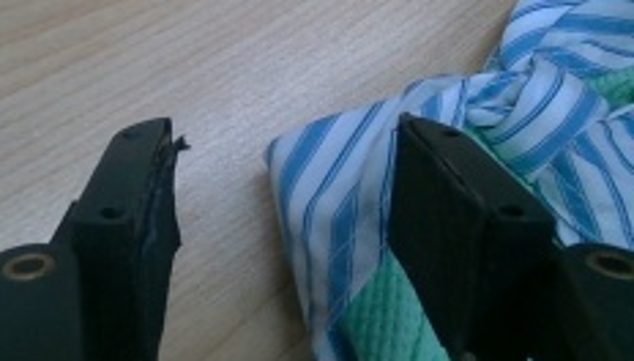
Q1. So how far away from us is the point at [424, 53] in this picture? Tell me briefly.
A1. Close to 162 millimeters.

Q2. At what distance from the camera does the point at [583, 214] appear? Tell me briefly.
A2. Estimated at 142 millimeters.

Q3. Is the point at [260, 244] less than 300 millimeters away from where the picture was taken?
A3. Yep

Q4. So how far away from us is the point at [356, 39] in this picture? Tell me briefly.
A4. About 158 millimeters.

